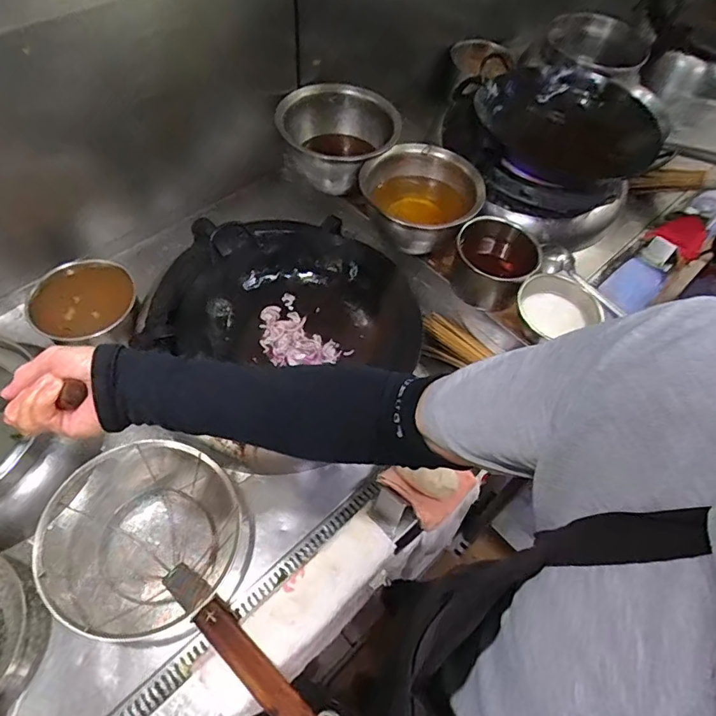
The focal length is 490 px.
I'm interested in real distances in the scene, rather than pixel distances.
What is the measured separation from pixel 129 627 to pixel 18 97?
1.01 m

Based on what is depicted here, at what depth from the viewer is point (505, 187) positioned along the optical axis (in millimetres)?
1130

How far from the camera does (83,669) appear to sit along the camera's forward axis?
73.7cm

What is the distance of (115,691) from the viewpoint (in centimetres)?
72.9

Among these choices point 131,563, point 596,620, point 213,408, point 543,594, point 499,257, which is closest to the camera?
point 596,620

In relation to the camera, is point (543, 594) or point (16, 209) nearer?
point (543, 594)

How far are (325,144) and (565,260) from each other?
67.8 cm

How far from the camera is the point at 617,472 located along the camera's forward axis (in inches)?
10.68

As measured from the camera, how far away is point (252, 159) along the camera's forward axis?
1331 mm

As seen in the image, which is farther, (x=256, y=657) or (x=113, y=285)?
(x=113, y=285)

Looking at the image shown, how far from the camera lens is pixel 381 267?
3.111ft

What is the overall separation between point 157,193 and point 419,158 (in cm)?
67.8

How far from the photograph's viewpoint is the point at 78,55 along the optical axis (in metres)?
0.99

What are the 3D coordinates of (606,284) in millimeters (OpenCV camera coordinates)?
(568, -169, 1123)

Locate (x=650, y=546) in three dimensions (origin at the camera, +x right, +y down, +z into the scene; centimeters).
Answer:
(15.2, 9.8, 25.5)

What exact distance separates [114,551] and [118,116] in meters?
0.93

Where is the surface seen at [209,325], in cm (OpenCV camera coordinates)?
(-27.8, -6.0, 91.7)

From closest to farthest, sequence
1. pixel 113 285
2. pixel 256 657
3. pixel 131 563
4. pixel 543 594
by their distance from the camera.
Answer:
1. pixel 543 594
2. pixel 256 657
3. pixel 131 563
4. pixel 113 285

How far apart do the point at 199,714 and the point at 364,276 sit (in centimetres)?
74.2

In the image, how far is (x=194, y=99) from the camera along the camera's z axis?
1147 millimetres

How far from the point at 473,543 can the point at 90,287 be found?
1223 mm

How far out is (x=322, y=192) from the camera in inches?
47.84

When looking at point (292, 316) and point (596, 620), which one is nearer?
point (596, 620)
